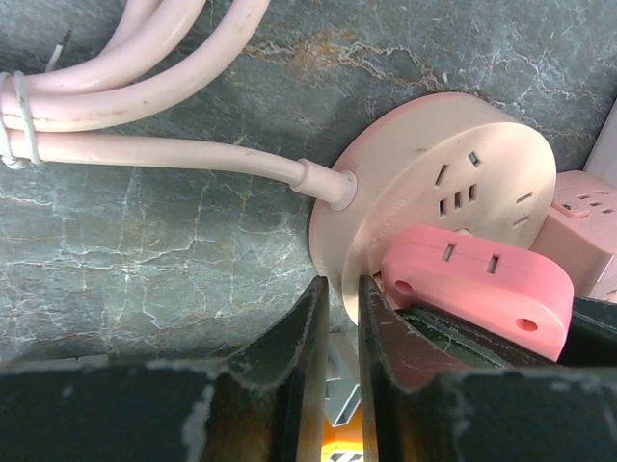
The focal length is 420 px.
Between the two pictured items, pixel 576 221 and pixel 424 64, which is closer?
pixel 424 64

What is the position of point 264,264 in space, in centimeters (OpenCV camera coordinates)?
(-1.7, 1.3, 16.4)

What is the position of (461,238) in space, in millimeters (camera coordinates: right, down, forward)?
(45, 2, 119)

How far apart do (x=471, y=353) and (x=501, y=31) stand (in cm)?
11.3

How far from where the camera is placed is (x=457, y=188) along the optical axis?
5.45 inches

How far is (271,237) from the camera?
0.517 ft

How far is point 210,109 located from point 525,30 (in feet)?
0.389

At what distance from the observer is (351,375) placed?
188 mm

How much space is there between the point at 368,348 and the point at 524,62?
0.134 metres

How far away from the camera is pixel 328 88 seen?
0.131m

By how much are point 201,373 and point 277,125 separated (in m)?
0.107

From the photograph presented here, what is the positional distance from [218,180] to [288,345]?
68 millimetres

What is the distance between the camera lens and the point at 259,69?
120 millimetres

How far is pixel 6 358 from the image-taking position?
14.3cm

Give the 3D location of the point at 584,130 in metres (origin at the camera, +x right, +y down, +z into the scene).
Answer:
(0.138, -0.051, 0.196)

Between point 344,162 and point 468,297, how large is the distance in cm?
6.0

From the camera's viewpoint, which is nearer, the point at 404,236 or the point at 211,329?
the point at 404,236

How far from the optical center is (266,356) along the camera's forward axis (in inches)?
3.12

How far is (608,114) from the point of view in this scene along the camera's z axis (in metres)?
0.197

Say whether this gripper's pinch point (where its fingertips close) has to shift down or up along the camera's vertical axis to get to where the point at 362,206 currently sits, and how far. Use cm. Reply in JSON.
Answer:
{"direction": "up", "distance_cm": 2.7}

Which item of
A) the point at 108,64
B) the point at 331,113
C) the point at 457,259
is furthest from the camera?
the point at 331,113

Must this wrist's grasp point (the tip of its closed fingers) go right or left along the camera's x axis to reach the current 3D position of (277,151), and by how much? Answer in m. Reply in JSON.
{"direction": "left", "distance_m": 0.022}

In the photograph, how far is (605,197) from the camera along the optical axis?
187 mm

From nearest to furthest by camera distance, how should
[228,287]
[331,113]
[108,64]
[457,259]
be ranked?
[108,64] → [457,259] → [331,113] → [228,287]

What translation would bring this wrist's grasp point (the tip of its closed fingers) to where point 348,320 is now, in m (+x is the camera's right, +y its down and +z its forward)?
(0.009, 0.026, 0.060)

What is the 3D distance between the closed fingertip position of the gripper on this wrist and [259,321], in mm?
50
